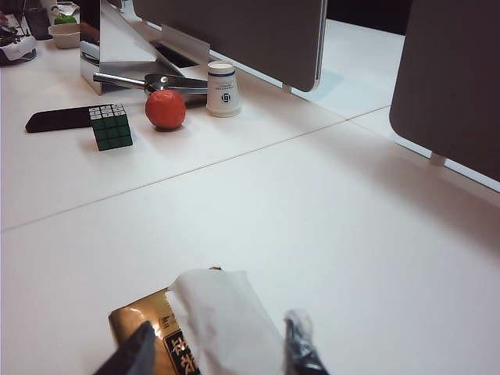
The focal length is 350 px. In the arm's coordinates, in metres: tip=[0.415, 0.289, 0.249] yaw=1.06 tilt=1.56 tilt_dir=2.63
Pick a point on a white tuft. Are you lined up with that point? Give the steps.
White tuft: at (223, 317)
Spot straight below the gripper: below the picture
Offset right in the picture ≈ -0.015 m
Offset up in the picture ≈ 0.109 m
Picture right, in the arm's axes = (cos(yaw), sin(yaw)) = (cos(1.06), sin(1.06)) = (0.489, 0.872)
Picture up, in the arm's axes = (-sin(yaw), cos(yaw)) = (-0.872, 0.489)
Move = offset right × picture right + offset up × picture up = -0.015 × (0.489, 0.872) + 0.109 × (-0.872, 0.489) = (-0.102, 0.040) m
Goal = tip + move = (0.415, 0.289) + (-0.102, 0.040) = (0.313, 0.329) m
Length of the move = √((-0.102)² + 0.040²) = 0.110 m
Lined up (within 0.02 m)? 0.110 ≥ 0.02, so no
